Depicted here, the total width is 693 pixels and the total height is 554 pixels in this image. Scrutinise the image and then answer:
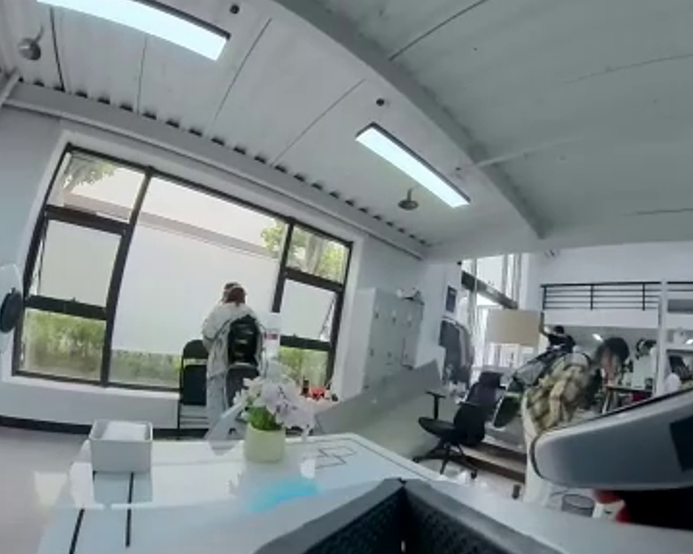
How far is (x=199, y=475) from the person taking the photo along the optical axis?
1.659 ft

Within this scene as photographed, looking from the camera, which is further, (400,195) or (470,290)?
(470,290)

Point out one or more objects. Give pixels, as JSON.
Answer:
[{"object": "blue trash", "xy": [286, 497]}]

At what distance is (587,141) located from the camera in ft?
5.79

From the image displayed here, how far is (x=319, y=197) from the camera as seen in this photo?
3570 millimetres

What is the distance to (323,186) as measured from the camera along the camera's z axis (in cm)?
350.7

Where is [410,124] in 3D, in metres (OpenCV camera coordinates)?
(0.472, -1.244, 2.252)

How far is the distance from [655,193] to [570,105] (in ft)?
4.75

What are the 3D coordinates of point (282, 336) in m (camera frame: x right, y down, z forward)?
(-0.803, 0.725, 3.592)

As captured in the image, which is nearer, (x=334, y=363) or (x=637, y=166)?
(x=637, y=166)

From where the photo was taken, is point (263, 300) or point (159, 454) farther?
point (263, 300)

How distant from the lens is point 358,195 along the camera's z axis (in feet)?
11.76

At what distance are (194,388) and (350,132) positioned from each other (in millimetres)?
2735

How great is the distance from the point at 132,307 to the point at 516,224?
4.46m

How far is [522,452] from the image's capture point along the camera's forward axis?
7.630 feet

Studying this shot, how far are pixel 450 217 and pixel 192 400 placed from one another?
3.59 m

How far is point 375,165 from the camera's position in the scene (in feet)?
9.56

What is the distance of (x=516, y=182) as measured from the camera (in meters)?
2.55
